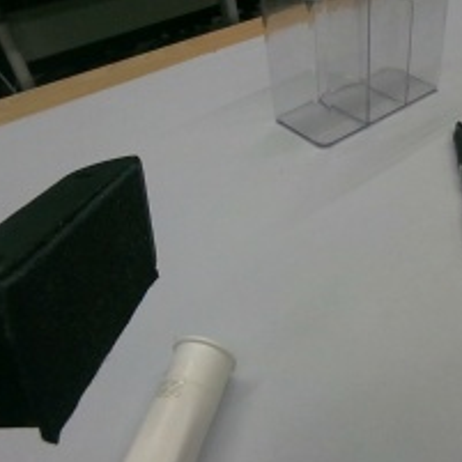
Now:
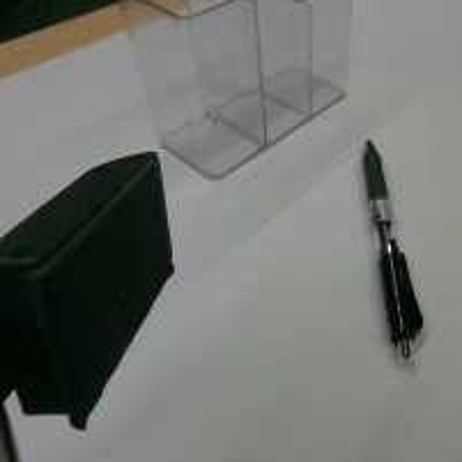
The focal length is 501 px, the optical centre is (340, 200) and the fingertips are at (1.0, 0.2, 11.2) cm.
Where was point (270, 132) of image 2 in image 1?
[371, 113]
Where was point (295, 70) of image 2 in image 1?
[393, 71]
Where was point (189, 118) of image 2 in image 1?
[305, 100]
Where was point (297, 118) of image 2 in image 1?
[394, 105]
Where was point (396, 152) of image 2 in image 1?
out of view
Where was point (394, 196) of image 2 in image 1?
out of view
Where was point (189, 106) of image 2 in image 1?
[306, 90]
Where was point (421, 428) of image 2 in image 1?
out of view
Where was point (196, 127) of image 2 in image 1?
[310, 108]
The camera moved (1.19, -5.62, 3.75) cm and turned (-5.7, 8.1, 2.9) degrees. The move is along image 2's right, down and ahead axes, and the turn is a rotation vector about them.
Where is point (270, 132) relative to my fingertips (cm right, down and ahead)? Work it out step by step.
Same point in image 1: (371, 113)
Lens distortion: small
With the camera's turn undone = (371, 113) rotated by (5.7, -8.1, -2.9) degrees = (294, 61)
Parallax in y = 61 − 132 = -71 px
Pixels from centre = 61 − 200 = -139 px
Depth = (focal length × move down − pixels from centre × move ahead) ÷ parallax = (501 × (-5.62) − (-139) × 3.75) ÷ (-71) = (-2815.62 − (-521.25)) ÷ (-71) = -2294.37 ÷ (-71) = 32.3 cm
Right of the camera = (x − centre x) × depth ÷ focal length = (270 − 340) × 32.3 ÷ 501 = -4.5 cm
Down from the camera = (y − centre y) × depth ÷ focal length = (132 − 200) × 32.3 ÷ 501 = -4.4 cm
From the fingertips = (right, down, depth) − fingertips = (-4.5, -4.4, 32.3) − (1.0, 0.2, 11.2) = (-5.5, -4.6, 21.1) cm
Would the fingertips close on that exact spot? no
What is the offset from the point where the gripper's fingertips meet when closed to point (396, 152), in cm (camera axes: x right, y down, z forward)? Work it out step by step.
Same point in image 1: out of view, so can't triangulate
Depth ≈ 32.4 cm
Right of the camera = (x − centre x) × depth ÷ focal length = (396 − 340) × 32.4 ÷ 501 = 3.6 cm
Down from the camera = (y − centre y) × depth ÷ focal length = (152 − 200) × 32.4 ÷ 501 = -3.1 cm
From the fingertips = (right, down, depth) − fingertips = (3.6, -3.1, 32.4) − (1.0, 0.2, 11.2) = (2.6, -3.3, 21.2) cm
Would the fingertips close on that exact spot? no
